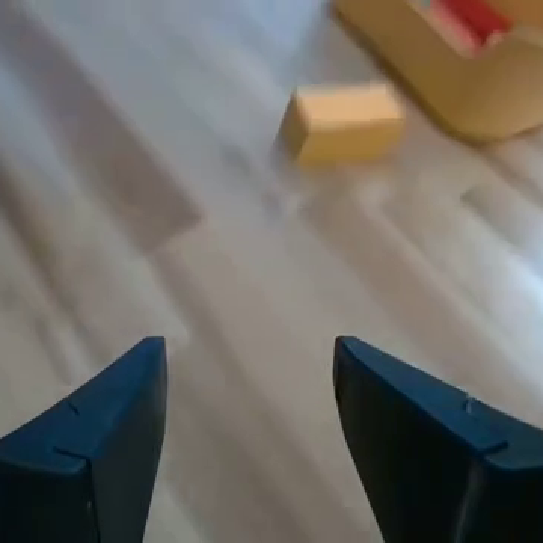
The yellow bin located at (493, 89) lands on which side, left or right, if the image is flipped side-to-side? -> Left
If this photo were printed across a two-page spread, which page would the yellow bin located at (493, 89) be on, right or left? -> Right
